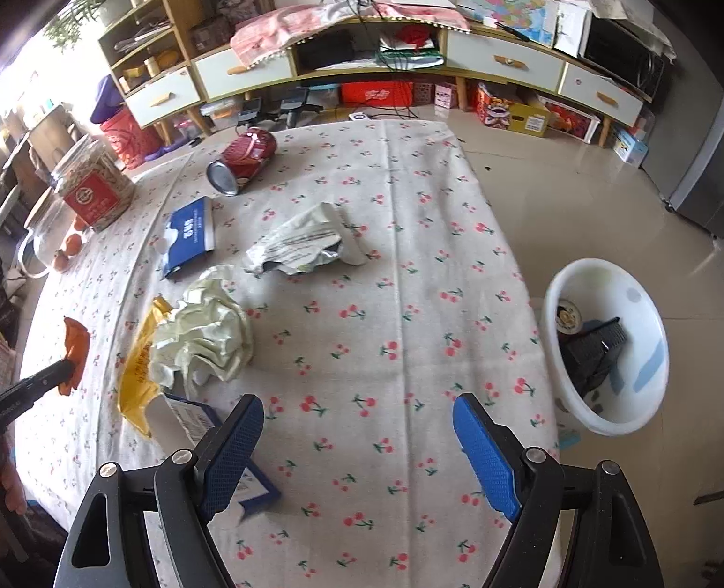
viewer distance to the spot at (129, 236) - 29.8 cm
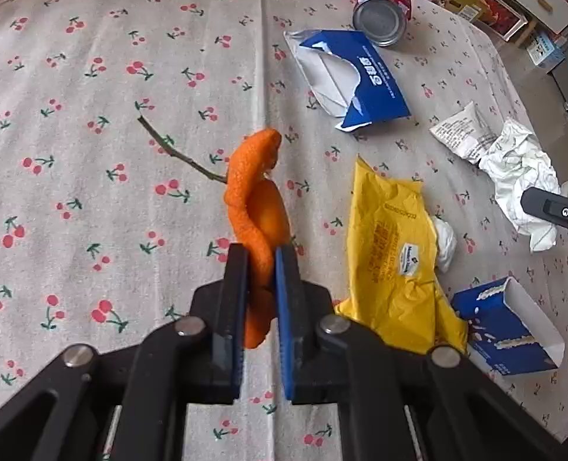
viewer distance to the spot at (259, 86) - 23.1 cm
